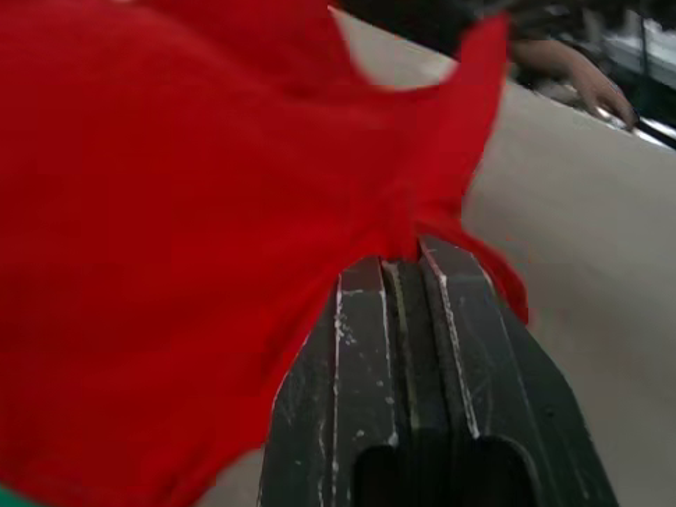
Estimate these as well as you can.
From where the picture was taken, the surface at (661, 294) is about 404 millimetres away.
From the viewpoint of this photo, the surface at (467, 340) is 65 millimetres away.
Of the surface at (505, 387) and the surface at (435, 254), the one nearer the lens is the surface at (505, 387).
The surface at (615, 284) is more remote from the camera than the surface at (470, 369) by 341 millimetres.
In the real scene, the surface at (524, 382) and the surface at (470, 369) are separated by 6 millimetres, point to point.
